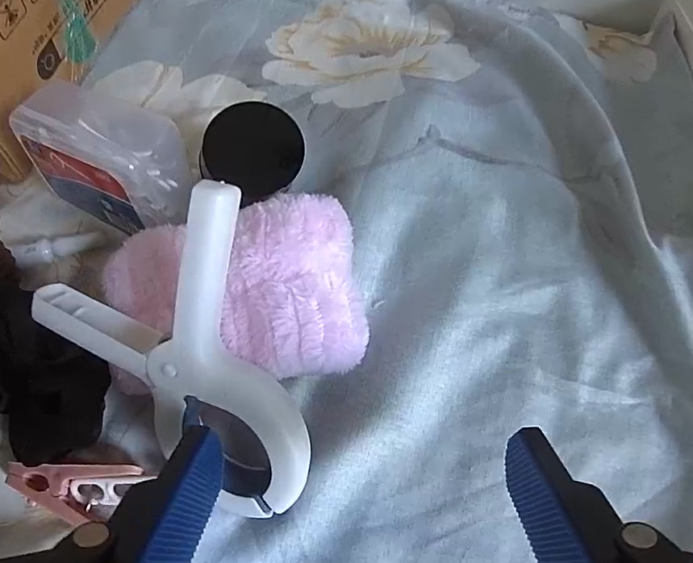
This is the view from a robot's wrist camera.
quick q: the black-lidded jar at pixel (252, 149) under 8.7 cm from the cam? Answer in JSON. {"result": false}
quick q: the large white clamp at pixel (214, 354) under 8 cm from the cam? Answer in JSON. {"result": false}
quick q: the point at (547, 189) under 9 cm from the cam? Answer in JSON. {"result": false}
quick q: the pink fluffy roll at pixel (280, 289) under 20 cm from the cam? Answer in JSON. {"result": true}
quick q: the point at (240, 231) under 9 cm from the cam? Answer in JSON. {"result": false}
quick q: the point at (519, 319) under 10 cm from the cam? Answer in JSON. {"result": false}
